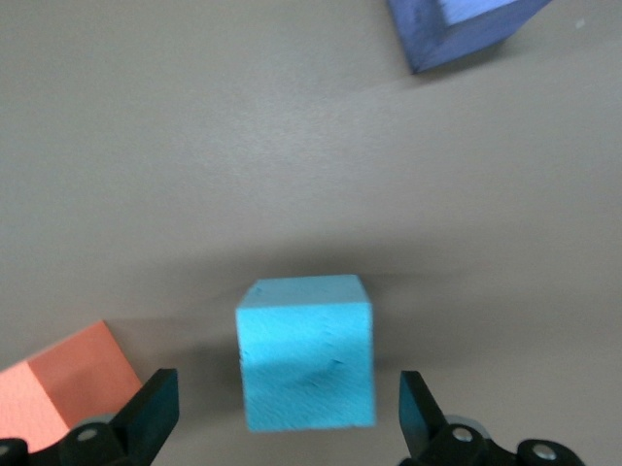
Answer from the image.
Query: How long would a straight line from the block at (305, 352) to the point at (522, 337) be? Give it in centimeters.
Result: Around 14.6 centimeters
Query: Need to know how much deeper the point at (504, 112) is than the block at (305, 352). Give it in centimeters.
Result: Around 4.7 centimeters
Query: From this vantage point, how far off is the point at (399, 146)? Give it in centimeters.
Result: Around 21.6 centimeters
